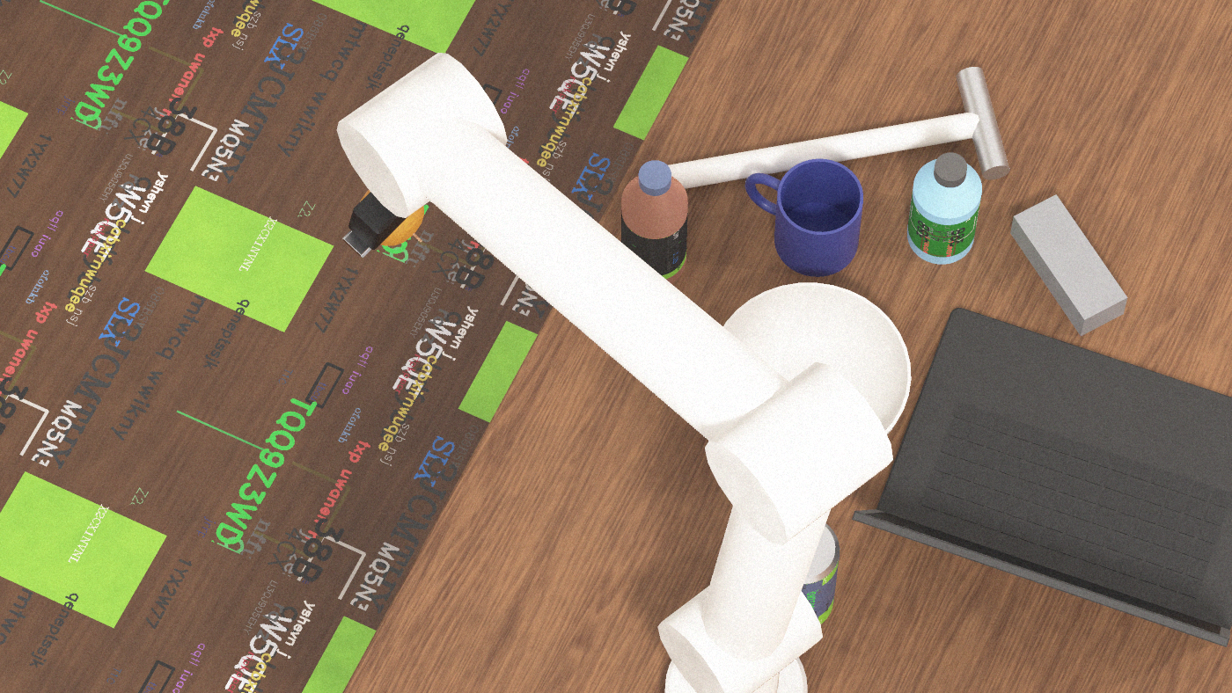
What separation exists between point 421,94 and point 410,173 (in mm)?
67

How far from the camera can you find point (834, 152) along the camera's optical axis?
12.721ft

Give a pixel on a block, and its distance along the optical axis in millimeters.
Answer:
(1068, 265), 3811 millimeters

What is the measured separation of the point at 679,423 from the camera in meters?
3.779

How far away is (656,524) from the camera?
373.4 cm

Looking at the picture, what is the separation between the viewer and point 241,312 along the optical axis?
450.3cm

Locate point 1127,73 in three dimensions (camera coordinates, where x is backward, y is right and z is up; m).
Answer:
(-3.940, 0.494, 0.264)

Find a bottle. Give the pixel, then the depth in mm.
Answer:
(944, 209), 3762 mm

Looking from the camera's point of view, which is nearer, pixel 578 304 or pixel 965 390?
pixel 578 304

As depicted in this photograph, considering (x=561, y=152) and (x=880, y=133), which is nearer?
(x=880, y=133)

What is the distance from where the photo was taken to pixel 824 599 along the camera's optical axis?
11.918ft

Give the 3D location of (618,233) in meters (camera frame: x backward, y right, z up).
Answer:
(-3.865, 0.002, 0.107)

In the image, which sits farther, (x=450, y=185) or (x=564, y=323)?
(x=564, y=323)

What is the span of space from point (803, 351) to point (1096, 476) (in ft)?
0.969

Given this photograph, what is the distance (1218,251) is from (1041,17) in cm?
29.9

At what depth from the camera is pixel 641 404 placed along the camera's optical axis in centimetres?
378.7

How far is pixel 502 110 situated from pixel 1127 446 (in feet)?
3.633

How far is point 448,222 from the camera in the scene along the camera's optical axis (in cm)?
455.1

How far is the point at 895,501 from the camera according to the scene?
373.1 centimetres
